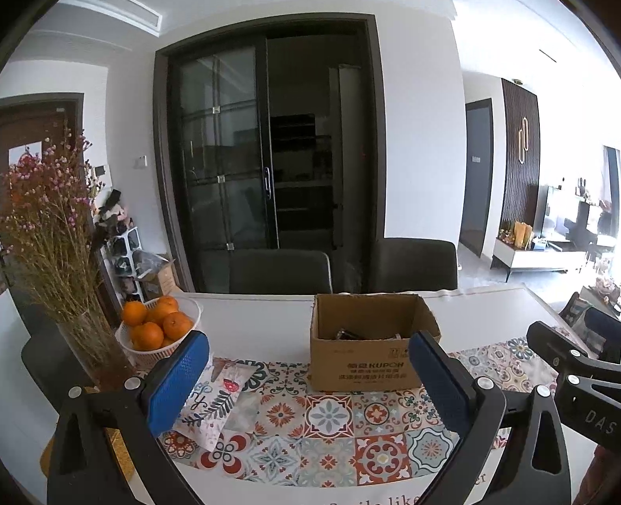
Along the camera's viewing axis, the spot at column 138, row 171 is 142.9 cm out.
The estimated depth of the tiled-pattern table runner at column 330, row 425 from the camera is 36.2 cm.
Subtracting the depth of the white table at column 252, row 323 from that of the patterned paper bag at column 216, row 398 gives -29.4 cm.
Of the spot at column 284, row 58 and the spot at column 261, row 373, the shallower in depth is the spot at column 261, row 373.
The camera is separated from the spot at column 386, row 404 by 39.3 cm.
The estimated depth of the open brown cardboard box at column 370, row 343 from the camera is 37.0 cm.
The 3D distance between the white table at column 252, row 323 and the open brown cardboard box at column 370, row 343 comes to 39.6 cm.
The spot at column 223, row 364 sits 43.7 cm from the camera.
